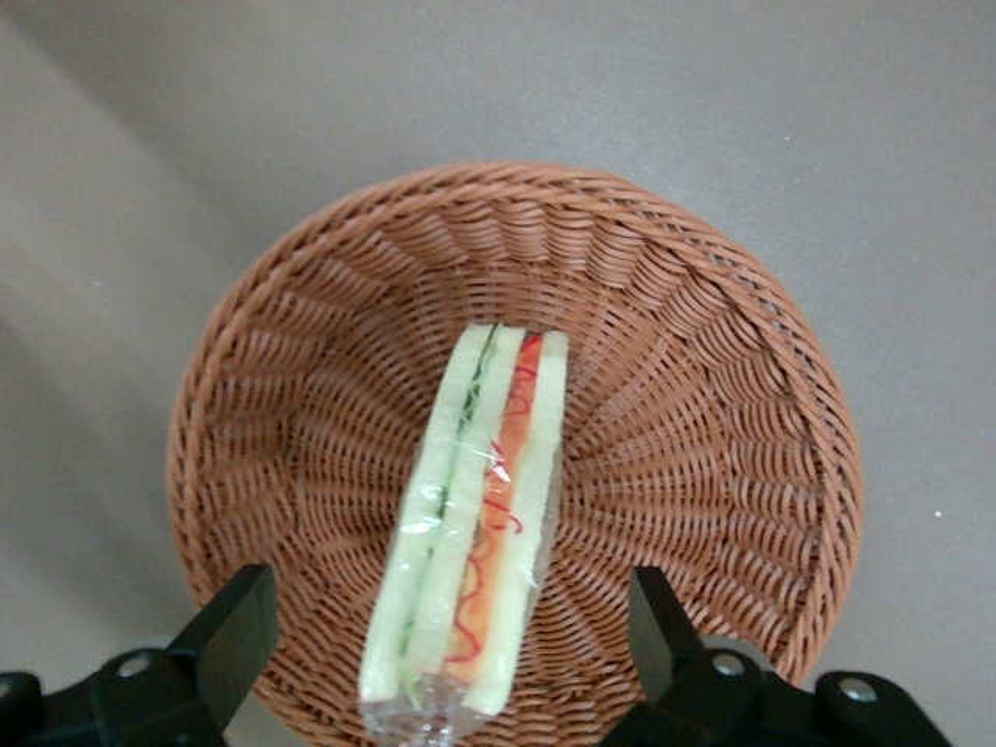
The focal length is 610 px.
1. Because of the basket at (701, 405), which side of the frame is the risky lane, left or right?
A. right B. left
A
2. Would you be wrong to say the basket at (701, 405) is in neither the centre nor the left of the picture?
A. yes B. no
B
